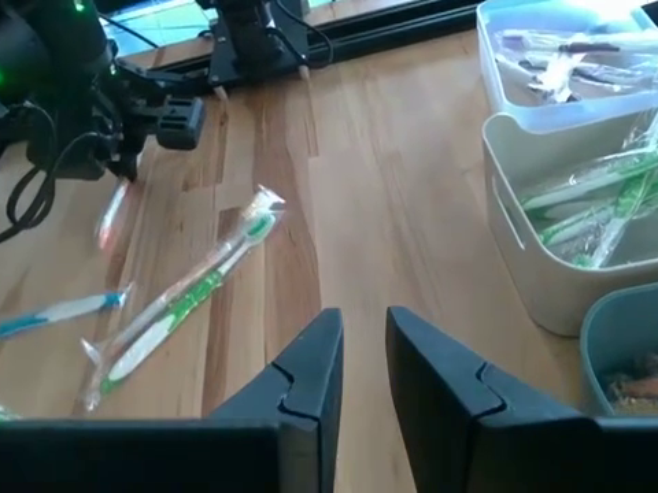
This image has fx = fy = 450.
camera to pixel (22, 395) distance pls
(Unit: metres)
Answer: 0.33 metres.
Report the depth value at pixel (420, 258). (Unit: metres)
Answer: 0.34 metres.
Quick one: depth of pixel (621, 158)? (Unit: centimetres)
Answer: 28 centimetres.
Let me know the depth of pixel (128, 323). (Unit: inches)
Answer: 14 inches.
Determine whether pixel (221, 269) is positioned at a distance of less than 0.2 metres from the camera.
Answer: No.
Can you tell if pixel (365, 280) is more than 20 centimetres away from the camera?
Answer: Yes.
